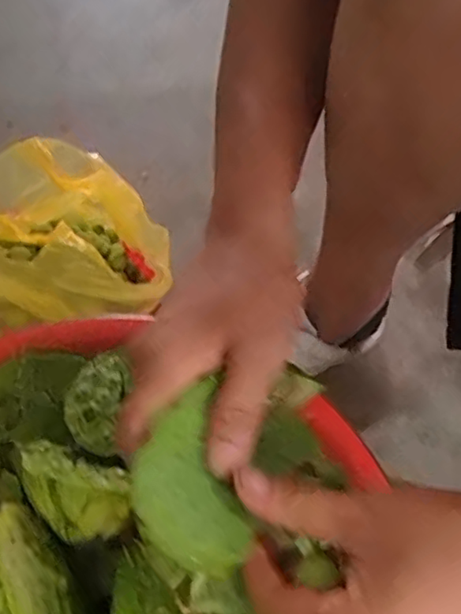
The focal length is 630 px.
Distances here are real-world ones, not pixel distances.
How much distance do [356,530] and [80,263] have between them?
30.7 centimetres

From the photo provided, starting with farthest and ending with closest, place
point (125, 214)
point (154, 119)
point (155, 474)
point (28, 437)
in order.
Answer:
point (154, 119)
point (125, 214)
point (28, 437)
point (155, 474)

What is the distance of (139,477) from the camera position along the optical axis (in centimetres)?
25.7

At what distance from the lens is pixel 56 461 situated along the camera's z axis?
1.192 feet

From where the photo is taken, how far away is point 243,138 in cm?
35.7

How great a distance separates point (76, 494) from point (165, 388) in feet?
0.33

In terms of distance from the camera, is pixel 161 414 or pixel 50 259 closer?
pixel 161 414

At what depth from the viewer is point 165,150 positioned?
71.0 cm

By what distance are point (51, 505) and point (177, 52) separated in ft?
2.16

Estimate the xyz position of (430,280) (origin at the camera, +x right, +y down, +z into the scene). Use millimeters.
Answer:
(191, -24, 643)

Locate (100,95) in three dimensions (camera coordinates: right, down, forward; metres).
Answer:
(-0.157, -0.252, 0.754)

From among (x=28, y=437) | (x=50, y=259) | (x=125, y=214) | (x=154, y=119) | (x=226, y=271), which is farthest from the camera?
(x=154, y=119)

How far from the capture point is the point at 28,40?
0.76 metres

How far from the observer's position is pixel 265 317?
28.1 cm

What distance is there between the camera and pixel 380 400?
0.57 meters

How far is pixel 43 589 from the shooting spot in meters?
0.31

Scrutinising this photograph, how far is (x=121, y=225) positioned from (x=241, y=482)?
1.097 feet

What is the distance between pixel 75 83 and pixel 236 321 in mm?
572

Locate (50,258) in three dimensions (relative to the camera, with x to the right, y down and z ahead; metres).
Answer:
(-0.135, -0.036, 0.462)

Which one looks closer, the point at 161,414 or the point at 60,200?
the point at 161,414

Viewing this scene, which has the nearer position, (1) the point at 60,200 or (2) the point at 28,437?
(2) the point at 28,437

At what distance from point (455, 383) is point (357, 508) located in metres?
0.38

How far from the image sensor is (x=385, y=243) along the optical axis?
1.369 feet
